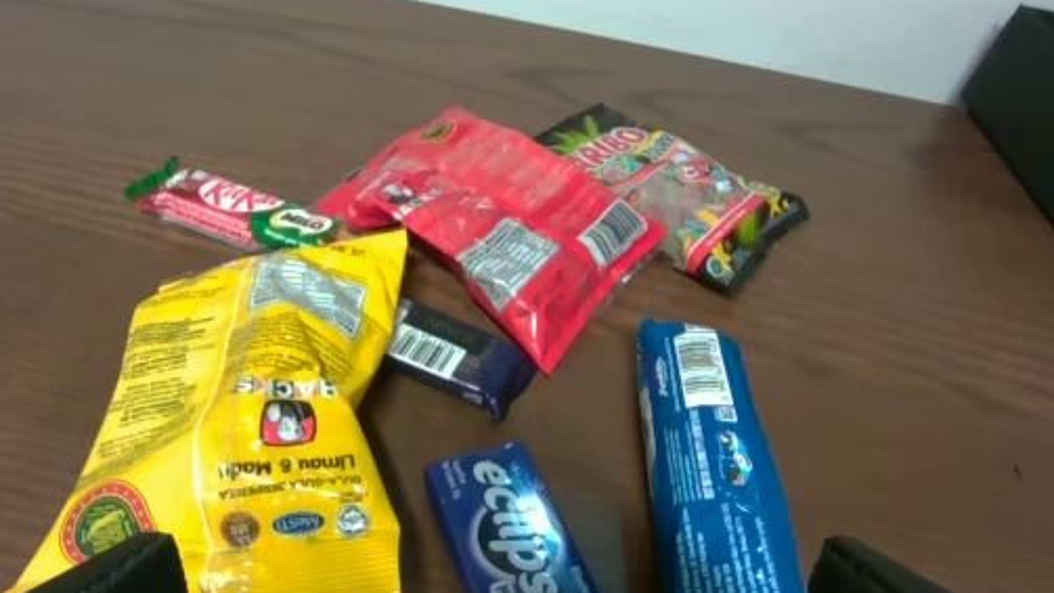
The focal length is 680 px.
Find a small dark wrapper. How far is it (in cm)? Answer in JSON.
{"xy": [455, 357], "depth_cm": 27.9}
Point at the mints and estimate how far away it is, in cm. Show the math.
Position in the image: (522, 566)
Edges: (462, 584), (574, 543)
Apparent size = √((574 - 462)² + (584 - 543)²) = 119 px
True size ≈ 3.9 cm
Distance = focal length × true size / apparent size = 680 × 3.9 / 119 = 22.3 cm
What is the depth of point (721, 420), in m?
0.240
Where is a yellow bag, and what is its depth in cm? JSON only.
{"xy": [260, 424], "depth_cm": 21.1}
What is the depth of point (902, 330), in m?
0.356
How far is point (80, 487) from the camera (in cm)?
20.9
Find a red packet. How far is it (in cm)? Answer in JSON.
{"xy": [497, 229], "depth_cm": 31.3}
